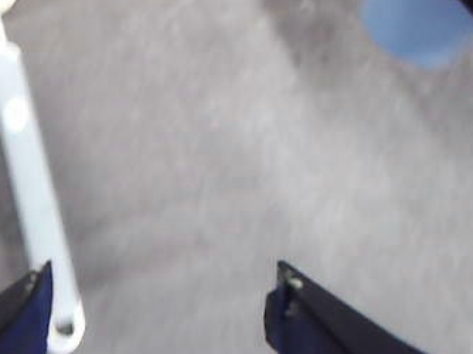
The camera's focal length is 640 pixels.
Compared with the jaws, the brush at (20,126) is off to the left.
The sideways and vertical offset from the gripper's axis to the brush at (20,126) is 7.5 cm to the left and 3.2 cm down.
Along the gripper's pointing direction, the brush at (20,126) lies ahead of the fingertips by 20.6 cm.
